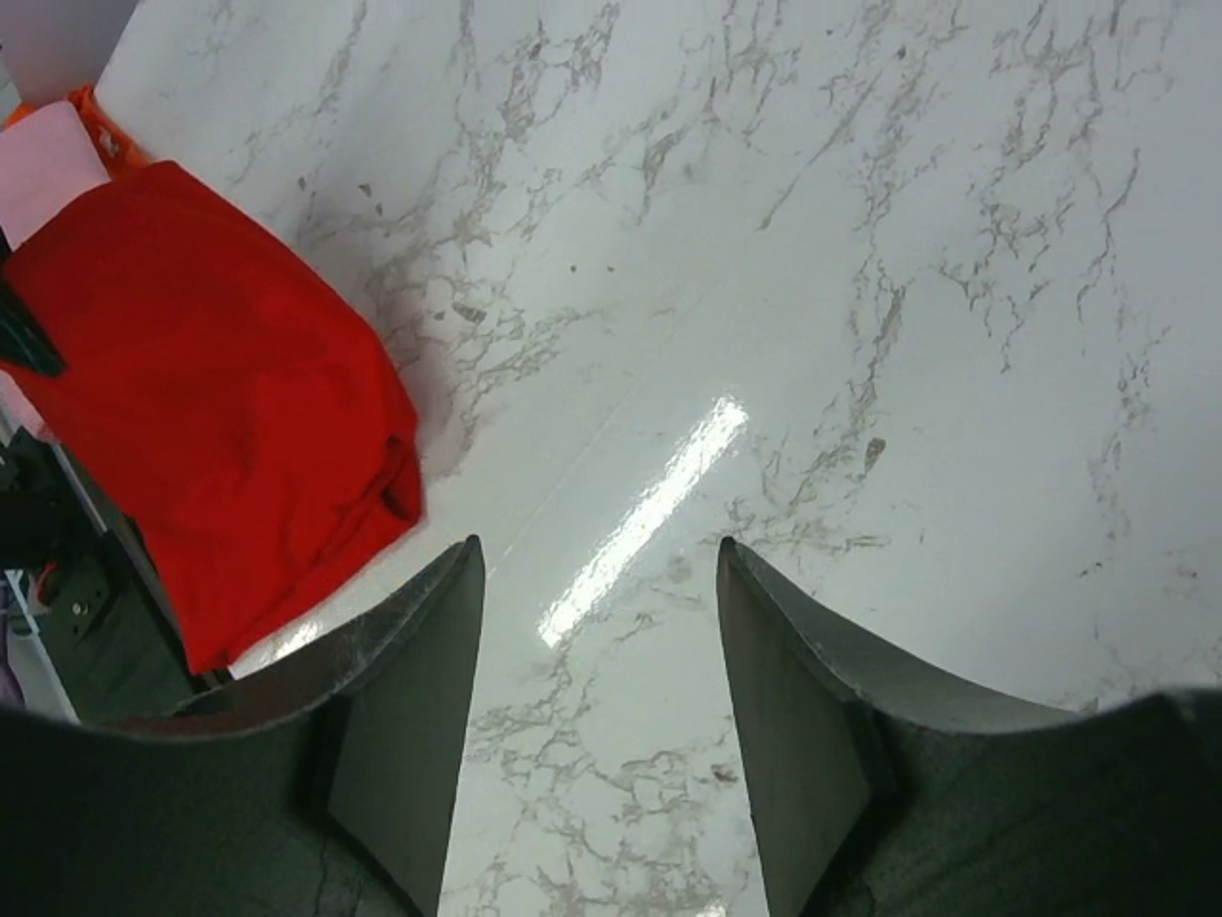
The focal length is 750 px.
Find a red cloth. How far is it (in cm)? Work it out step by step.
Pixel: (226, 400)
Opposite edges: (90, 191), (337, 586)
Span in pixels = sqrt((337 - 90)^2 + (586 - 191)^2) = 466 px
Real span ≈ 25.0 cm
Distance from the camera = focal length * real span / span in pixels = 750 * 25.0 / 466 = 40.2 cm
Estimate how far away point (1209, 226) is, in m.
0.279
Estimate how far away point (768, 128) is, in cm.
36.1
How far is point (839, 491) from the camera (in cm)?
33.3
